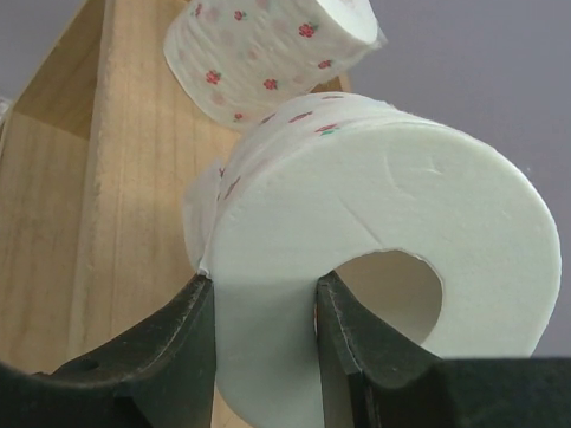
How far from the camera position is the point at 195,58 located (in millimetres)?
321

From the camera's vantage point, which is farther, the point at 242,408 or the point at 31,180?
the point at 31,180

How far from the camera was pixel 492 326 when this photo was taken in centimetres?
13.6

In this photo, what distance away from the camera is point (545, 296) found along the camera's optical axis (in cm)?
13.3

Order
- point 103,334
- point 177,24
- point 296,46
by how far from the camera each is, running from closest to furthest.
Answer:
point 103,334 → point 296,46 → point 177,24

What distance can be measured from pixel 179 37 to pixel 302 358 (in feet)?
0.875

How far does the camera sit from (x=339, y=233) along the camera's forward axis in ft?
0.406

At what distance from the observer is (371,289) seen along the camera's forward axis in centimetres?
15.1

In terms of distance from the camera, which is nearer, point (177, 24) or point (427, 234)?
point (427, 234)

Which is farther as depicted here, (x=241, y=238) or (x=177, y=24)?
(x=177, y=24)

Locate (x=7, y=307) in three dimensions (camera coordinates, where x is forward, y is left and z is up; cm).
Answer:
(38.9, 23.4, -7.9)

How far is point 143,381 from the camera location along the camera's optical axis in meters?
0.061

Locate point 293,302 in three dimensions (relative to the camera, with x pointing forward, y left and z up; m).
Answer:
(0.129, -0.002, -0.024)

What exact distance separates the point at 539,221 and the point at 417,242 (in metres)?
0.034

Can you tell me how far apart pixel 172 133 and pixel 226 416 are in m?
0.177

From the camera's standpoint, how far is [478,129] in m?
0.442

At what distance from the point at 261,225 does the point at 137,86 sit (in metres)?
0.217

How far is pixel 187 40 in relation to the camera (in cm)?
32.1

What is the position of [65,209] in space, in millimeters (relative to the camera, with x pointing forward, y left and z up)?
(464, 220, 4)

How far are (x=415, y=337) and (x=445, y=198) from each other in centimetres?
4.6

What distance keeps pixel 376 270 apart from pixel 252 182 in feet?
0.176

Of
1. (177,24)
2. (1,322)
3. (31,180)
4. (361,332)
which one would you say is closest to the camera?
(361,332)

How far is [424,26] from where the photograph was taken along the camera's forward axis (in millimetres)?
499
